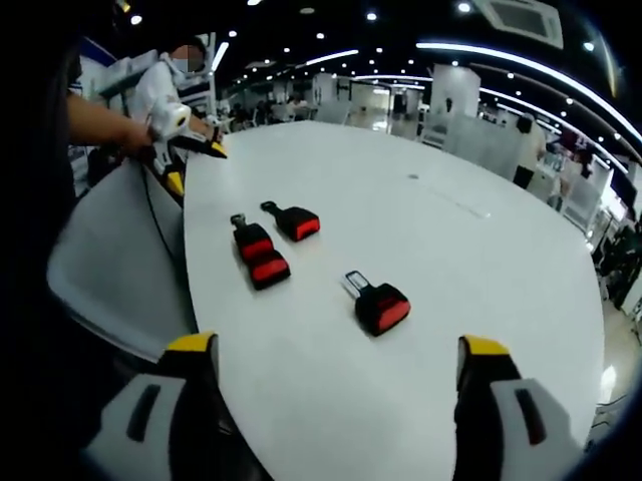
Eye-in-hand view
how about the surface at (247, 98), is it farther than 970 centimetres from the camera
(yes/no) -> no
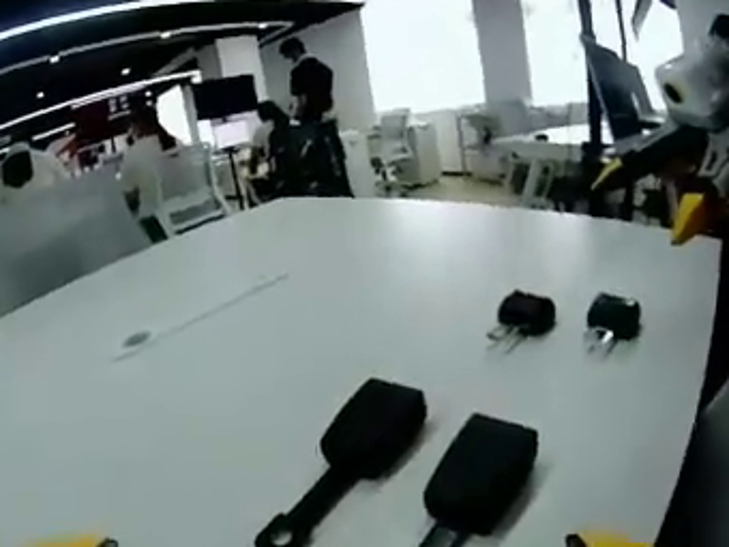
how about the surface at (507, 127), is it farther than 800 centimetres from the camera
(yes/no) -> no
